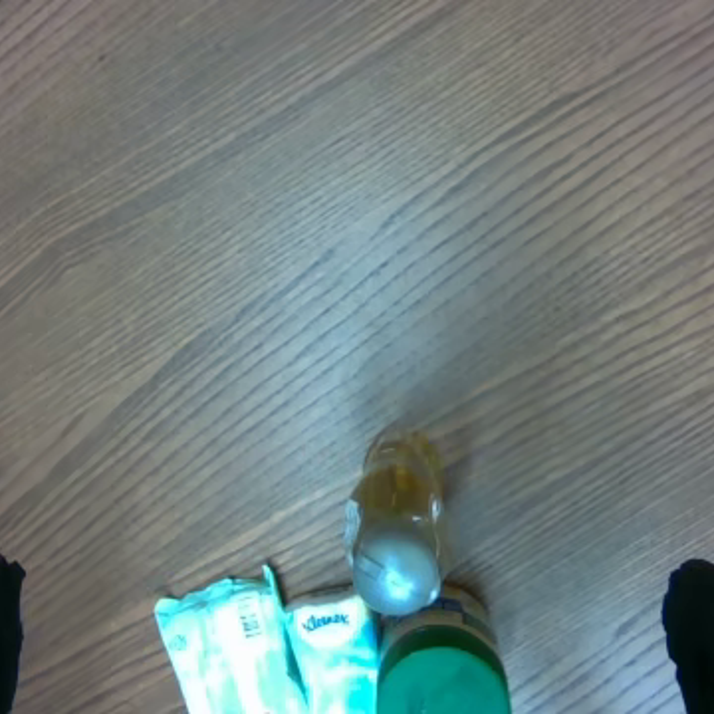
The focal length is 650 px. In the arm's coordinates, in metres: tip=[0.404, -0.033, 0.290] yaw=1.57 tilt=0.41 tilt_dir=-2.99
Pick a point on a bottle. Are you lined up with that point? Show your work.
Bottle: at (393, 534)
Spot straight below the gripper: (392, 401)
Error right in the image ≈ 0.003 m
Error up in the image ≈ -0.033 m
Image right, in the arm's axes = (cos(yaw), sin(yaw)) = (cos(1.57), sin(1.57)) = (0.001, 1.000)
Image up, in the arm's axes = (-sin(yaw), cos(yaw)) = (-1.000, 0.001)
Move = error right * image right + error up * image up = 0.003 * (0.001, 1.000) + (-0.033) * (-1.000, 0.001) = (0.033, 0.003) m
New position = tip + move = (0.404, -0.033) + (0.033, 0.003) = (0.437, -0.030) m
Length of the move = sqrt(0.033^2 + 0.003^2) = 0.033 m
Lined up (within 0.02 m)? 0.033 >= 0.02, so no
